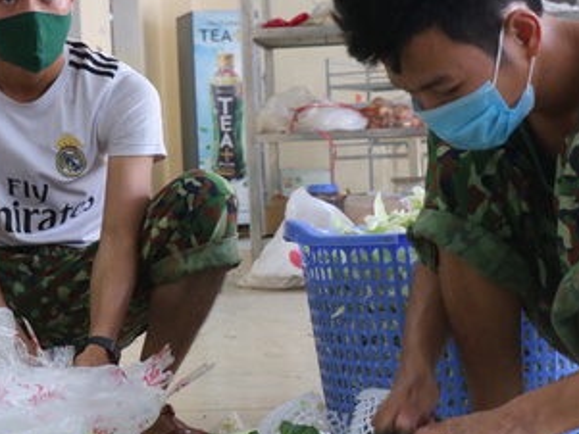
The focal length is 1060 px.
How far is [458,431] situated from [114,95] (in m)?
1.30

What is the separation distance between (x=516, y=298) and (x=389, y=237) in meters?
0.38

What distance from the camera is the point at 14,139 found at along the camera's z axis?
223cm

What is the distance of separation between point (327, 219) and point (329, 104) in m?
1.09

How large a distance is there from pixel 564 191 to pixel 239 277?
185 inches

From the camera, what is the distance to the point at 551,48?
4.65 ft

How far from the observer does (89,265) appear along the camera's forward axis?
2.21 m

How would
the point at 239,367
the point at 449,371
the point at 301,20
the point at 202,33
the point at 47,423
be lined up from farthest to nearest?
the point at 202,33 → the point at 301,20 → the point at 239,367 → the point at 449,371 → the point at 47,423

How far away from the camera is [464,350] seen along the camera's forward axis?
65.0 inches

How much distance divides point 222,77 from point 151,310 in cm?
983

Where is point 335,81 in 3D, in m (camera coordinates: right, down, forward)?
(0.51, -1.49, 11.68)

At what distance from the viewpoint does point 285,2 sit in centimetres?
1223

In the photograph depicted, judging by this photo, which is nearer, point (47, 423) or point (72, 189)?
point (47, 423)

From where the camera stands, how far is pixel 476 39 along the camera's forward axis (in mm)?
1326

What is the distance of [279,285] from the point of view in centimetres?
543

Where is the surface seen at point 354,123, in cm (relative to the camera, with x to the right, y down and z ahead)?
(35, -50, 567)

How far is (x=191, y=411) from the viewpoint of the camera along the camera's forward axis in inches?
97.3

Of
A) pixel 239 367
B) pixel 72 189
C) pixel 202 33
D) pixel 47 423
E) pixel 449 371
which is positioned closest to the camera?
pixel 47 423

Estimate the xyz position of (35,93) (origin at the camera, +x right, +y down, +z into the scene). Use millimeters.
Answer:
(-543, -265, 2287)

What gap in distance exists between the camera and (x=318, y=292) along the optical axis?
6.89 ft

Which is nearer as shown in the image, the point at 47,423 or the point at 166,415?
the point at 47,423

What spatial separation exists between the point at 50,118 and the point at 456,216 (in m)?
1.03
